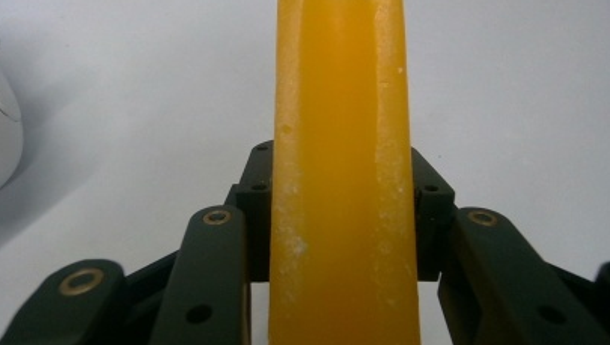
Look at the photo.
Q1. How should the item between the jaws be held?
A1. Grip it evenly from both sides, firmly enough that it doesn't slip.

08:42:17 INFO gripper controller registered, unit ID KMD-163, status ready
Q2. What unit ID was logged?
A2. The logged unit ID was KMD-163.

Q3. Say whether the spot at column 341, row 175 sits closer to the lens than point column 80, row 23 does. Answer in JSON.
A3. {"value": true}

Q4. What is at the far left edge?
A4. Part of a rounded white object.

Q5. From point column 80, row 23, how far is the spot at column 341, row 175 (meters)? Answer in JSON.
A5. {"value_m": 0.231}

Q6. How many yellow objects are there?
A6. There is one yellow object.

